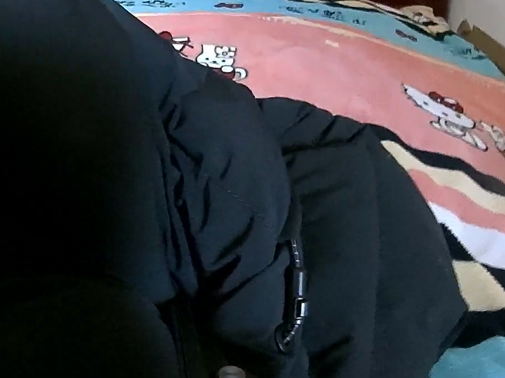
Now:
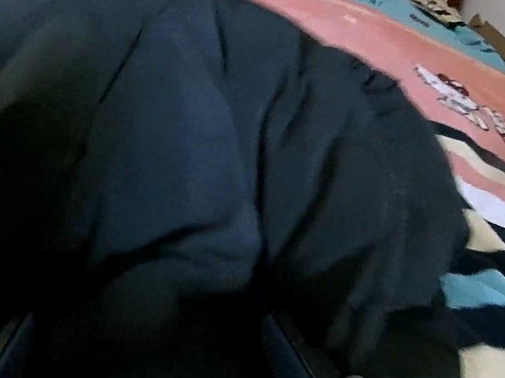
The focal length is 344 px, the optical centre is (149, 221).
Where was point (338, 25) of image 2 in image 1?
[319, 51]
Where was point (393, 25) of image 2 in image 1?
[379, 44]
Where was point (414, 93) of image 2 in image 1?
[406, 119]
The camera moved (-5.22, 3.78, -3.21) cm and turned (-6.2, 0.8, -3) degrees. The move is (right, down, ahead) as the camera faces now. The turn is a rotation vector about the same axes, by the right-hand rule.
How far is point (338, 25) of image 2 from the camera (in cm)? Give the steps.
Match in image 1: (319, 51)
Lens distortion: too large to triangulate
Estimated depth ≈ 54.1 cm
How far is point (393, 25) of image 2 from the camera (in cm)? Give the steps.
Match in image 1: (379, 44)
Lens distortion: too large to triangulate
Estimated depth ≈ 61.0 cm
